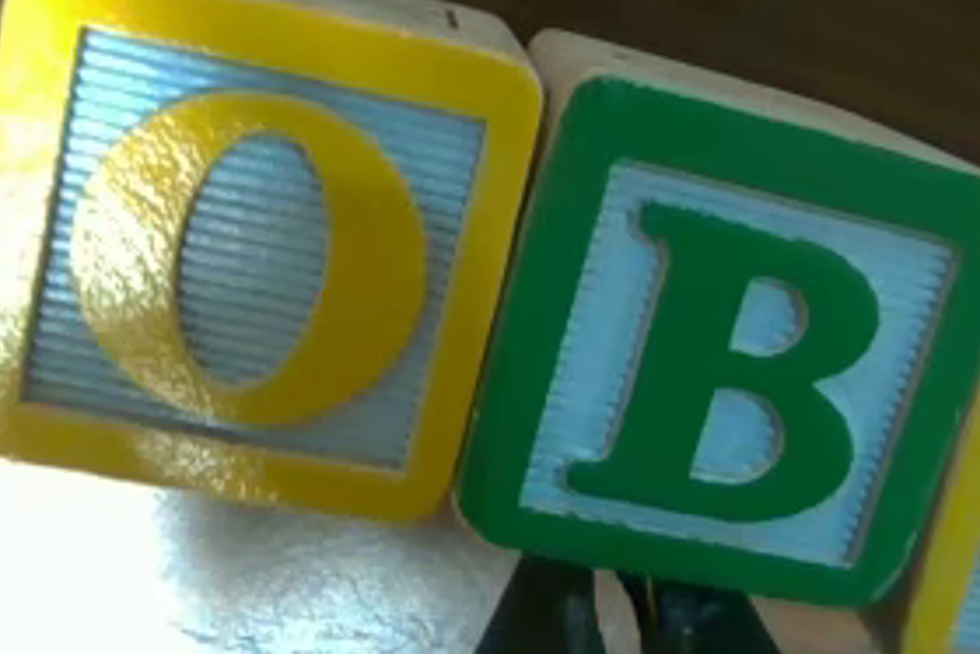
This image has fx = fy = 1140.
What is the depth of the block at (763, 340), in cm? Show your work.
True span ≈ 3.0 cm
Opposite edges: (512, 284), (970, 386)
Span in the image = √((970 - 512)² + (386 - 284)²) = 469 px
Distance = focal length · true span / span in the image = 1140 · 3.0 / 469 = 7.3 cm
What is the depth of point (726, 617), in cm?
7.2
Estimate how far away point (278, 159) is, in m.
0.06
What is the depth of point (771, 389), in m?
0.07
